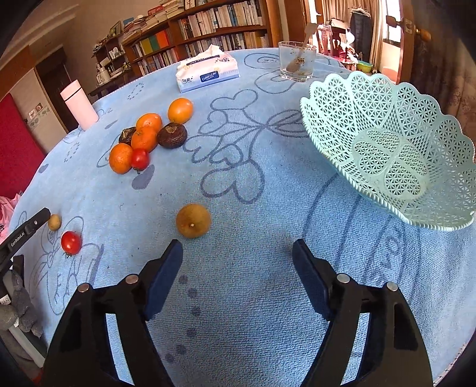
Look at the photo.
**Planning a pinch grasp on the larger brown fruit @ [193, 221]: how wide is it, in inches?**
My estimate is 1.1in.

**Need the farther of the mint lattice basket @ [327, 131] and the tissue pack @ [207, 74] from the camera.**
The tissue pack is farther.

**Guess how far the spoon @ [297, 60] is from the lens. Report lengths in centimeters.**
24.9cm or so.

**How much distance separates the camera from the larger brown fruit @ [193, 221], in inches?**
Its depth is about 5.0in.

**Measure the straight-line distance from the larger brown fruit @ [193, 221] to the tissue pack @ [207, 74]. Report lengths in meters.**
It's about 0.311m.

